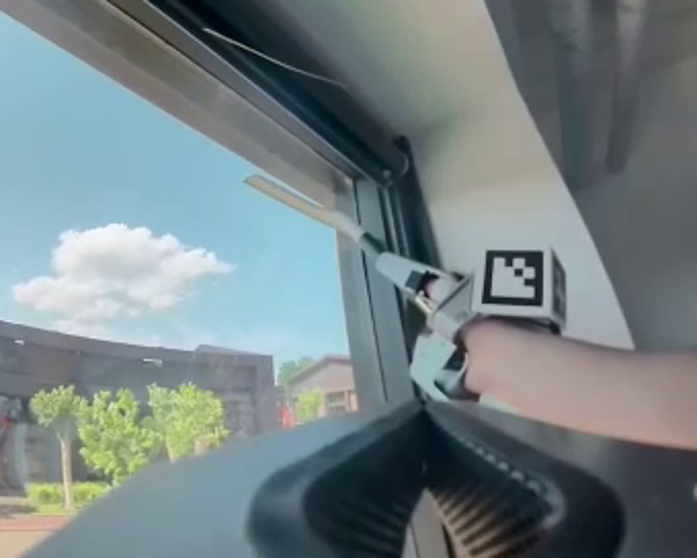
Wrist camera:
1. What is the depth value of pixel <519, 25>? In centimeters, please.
51.2 cm from the camera.
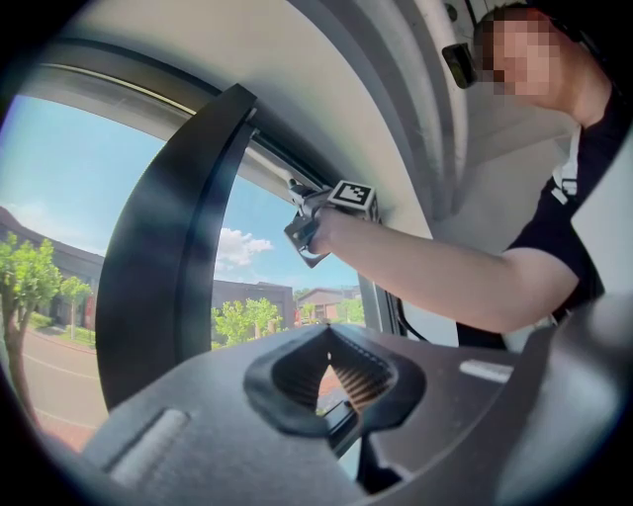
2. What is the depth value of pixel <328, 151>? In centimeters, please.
49.6 cm from the camera.
